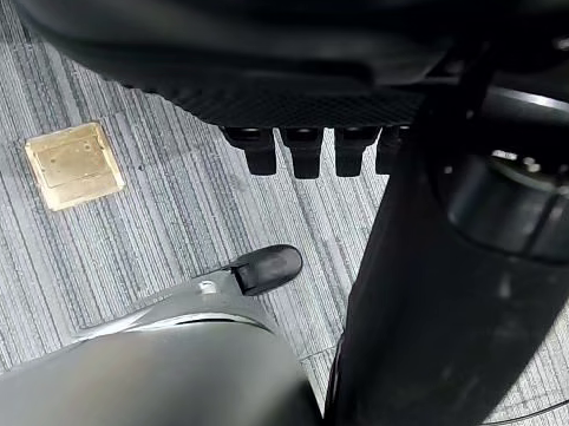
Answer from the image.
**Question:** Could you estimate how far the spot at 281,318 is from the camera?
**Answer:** 60.7 cm

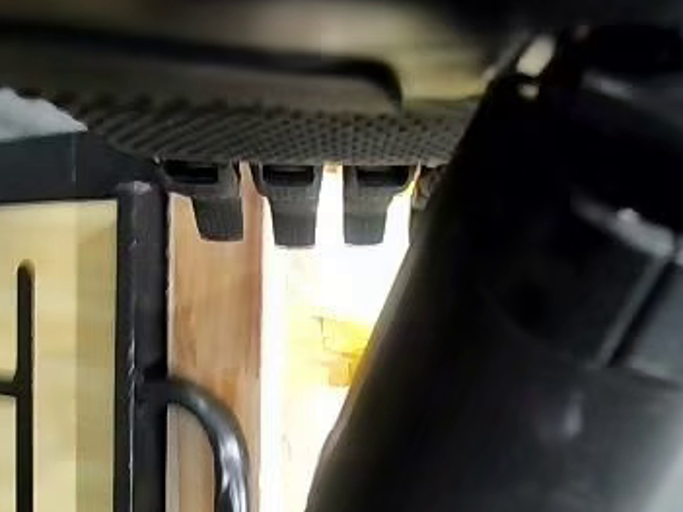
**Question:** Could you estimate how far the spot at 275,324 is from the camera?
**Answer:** 25.4 cm

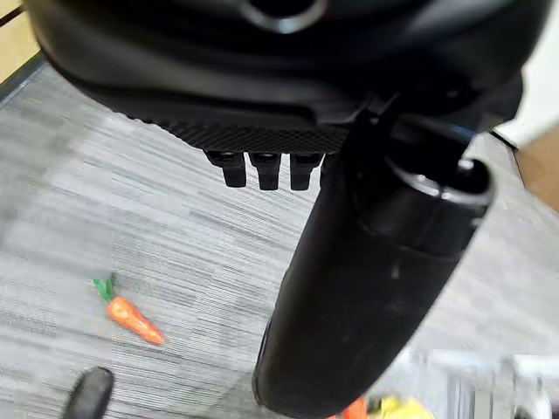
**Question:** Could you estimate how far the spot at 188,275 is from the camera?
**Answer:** 68.3 cm

